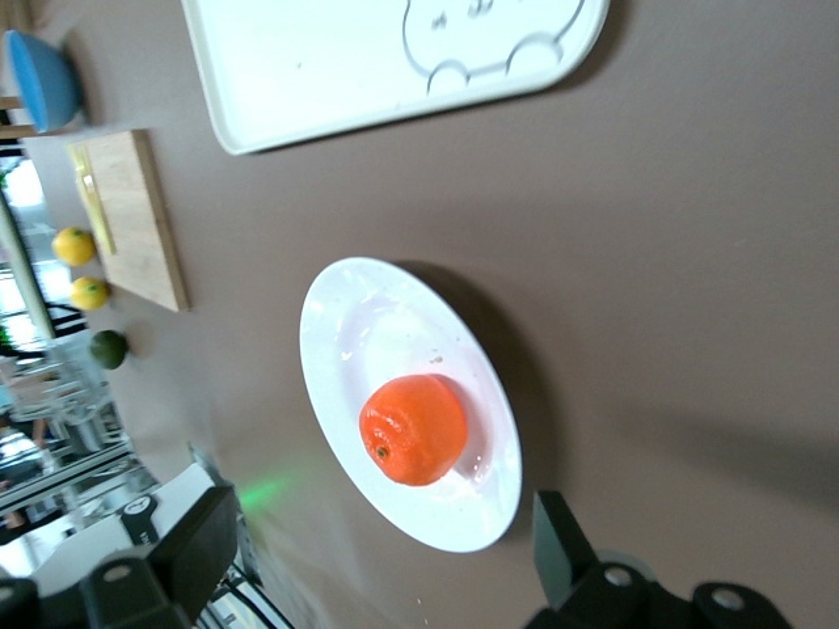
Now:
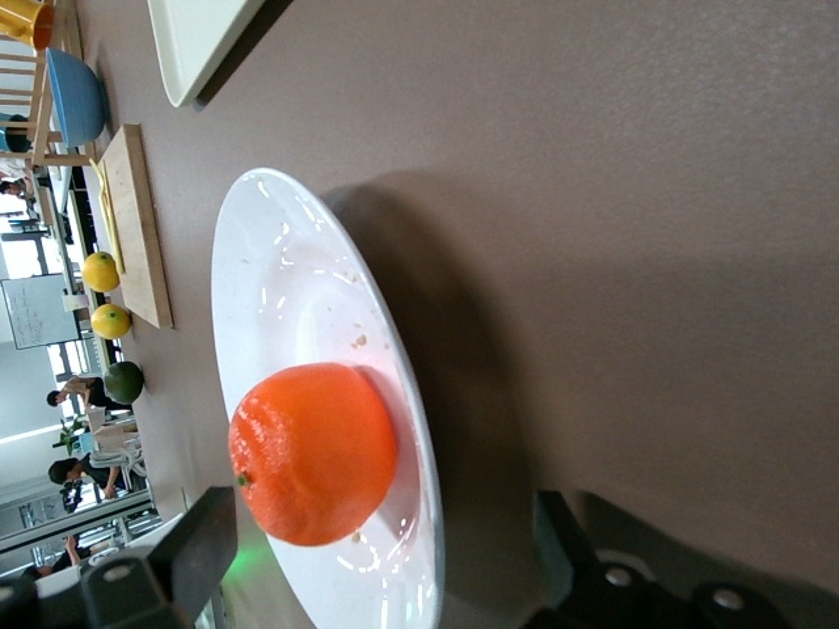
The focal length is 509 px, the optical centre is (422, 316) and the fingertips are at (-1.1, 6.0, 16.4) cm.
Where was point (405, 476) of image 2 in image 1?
[472, 442]
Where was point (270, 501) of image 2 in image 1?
[406, 463]
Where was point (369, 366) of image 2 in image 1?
[443, 375]
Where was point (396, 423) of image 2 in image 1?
[467, 411]
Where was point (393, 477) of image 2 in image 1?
[465, 443]
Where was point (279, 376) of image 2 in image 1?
[399, 390]
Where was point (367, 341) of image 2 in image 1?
[443, 360]
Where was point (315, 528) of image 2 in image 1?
[427, 476]
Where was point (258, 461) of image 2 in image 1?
[398, 440]
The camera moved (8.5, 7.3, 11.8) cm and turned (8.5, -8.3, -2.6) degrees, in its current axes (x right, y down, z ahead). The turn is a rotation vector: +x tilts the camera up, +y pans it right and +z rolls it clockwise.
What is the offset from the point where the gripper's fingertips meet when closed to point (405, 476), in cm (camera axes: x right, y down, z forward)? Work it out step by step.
Same point in image 1: (472, 442)
Lens distortion: small
Without the rotation = (472, 442) rotated by (-8.5, 8.3, 2.6) degrees = (545, 534)
Parallax in x = 545 - 405 = 140 px
Pixels from centre = 545 - 422 = 123 px
Depth = (focal length * move right - pixels from centre * move ahead) / parallax = (509 * 8.5 - 123 * 11.8) / 140 = (4326.5 - 1451.4) / 140 = 2875.1 / 140 = 20.5 cm
Right of the camera = (x - centre x) * depth / focal length = (405 - 422) * 20.5 / 509 = -0.7 cm
Down from the camera = (y - centre y) * depth / focal length = (476 - 316) * 20.5 / 509 = 6.4 cm
From the fingertips = (right, down, depth) - fingertips = (-0.7, 6.4, 20.5) - (-1.1, 6.0, 16.4) = (0.4, 0.4, 4.1) cm
Between the fingers? no
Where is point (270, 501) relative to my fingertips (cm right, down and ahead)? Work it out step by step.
Same point in image 1: (406, 463)
Lens distortion: small
Without the rotation = (406, 463) rotated by (-8.5, 8.3, 2.6) degrees = (472, 551)
Parallax in x = 472 - 270 = 202 px
Pixels from centre = 472 - 422 = 50 px
Depth = (focal length * move right - pixels from centre * move ahead) / parallax = (509 * 8.5 - 50 * 11.8) / 202 = (4326.5 - 590) / 202 = 3736.5 / 202 = 18.5 cm
Right of the camera = (x - centre x) * depth / focal length = (270 - 422) * 18.5 / 509 = -5.5 cm
Down from the camera = (y - centre y) * depth / focal length = (501 - 316) * 18.5 / 509 = 6.7 cm
From the fingertips = (right, down, depth) - fingertips = (-5.5, 6.7, 18.5) - (-1.1, 6.0, 16.4) = (-4.4, 0.7, 2.1) cm
Between the fingers? no
